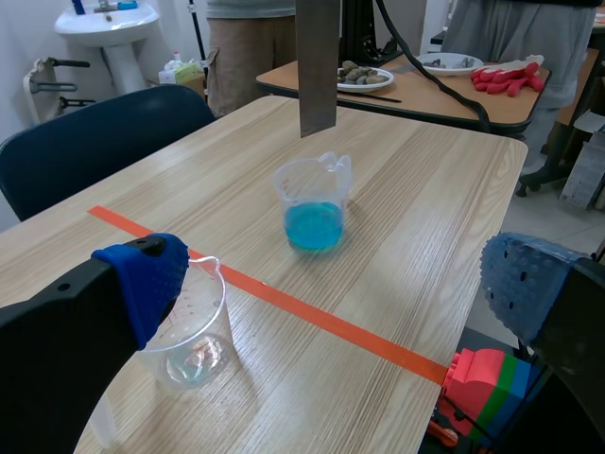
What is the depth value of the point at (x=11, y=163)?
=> ~59.2 centimetres
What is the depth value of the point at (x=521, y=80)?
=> ~86.7 centimetres
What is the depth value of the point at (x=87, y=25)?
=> ~205.0 centimetres
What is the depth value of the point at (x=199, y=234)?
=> ~50.4 centimetres
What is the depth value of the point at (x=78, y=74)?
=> ~223.8 centimetres
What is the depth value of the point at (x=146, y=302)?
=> ~9.4 centimetres
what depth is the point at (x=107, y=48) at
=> ~219.1 centimetres
